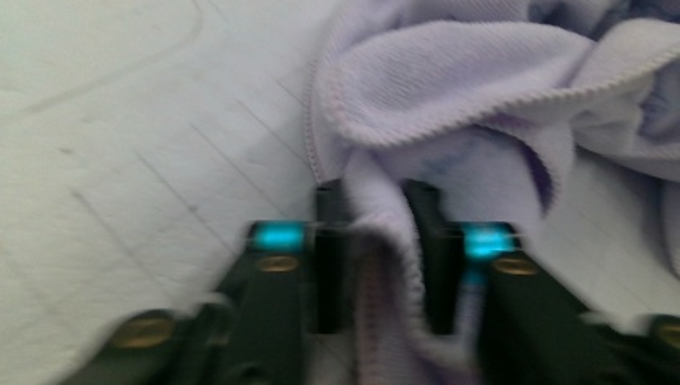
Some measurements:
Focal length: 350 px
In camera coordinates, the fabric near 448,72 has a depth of 9.3 cm.
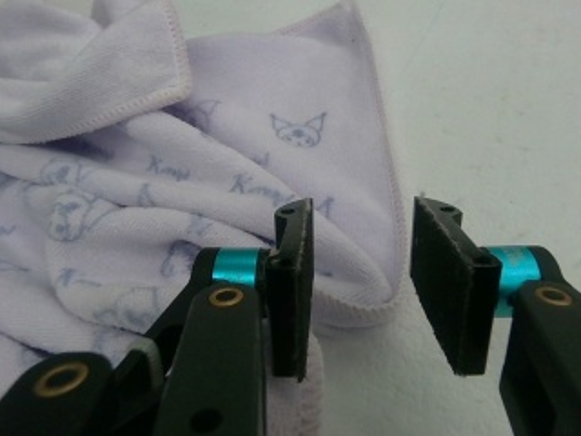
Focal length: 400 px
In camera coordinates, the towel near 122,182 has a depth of 15.1 cm.
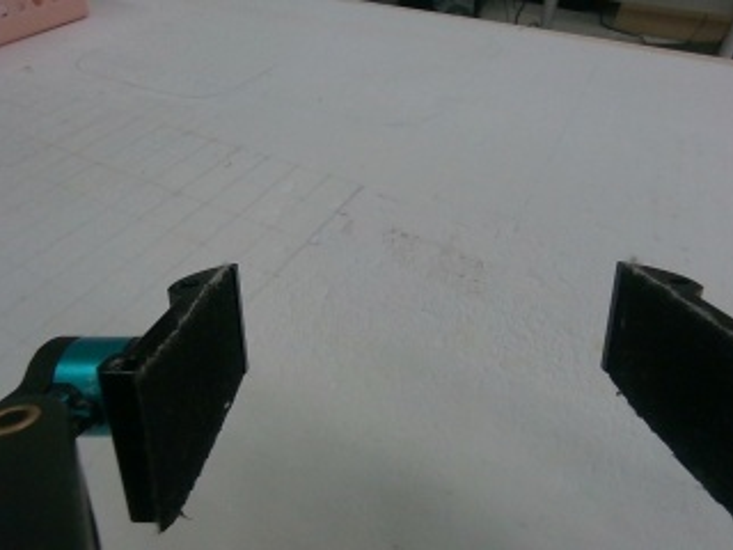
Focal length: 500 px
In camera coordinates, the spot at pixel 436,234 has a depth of 21.8 cm.
